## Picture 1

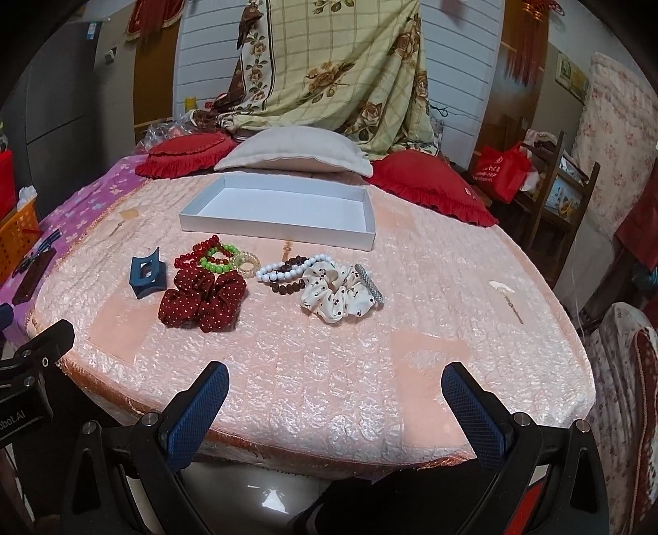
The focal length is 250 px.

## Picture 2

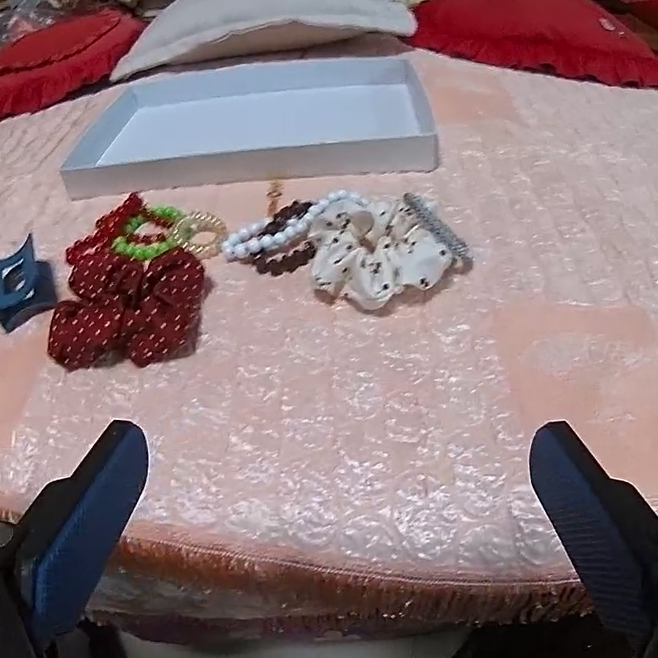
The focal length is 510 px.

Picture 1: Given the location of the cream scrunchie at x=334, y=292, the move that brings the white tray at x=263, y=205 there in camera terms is 0.138m right, 0.174m down and 0.175m back.
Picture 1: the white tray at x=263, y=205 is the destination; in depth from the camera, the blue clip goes farther
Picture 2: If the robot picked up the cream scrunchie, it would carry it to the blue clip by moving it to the left in the frame.
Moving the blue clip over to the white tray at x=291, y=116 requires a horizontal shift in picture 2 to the right.
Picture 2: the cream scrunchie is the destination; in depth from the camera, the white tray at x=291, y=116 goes closer
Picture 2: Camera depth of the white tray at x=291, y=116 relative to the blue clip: farther.
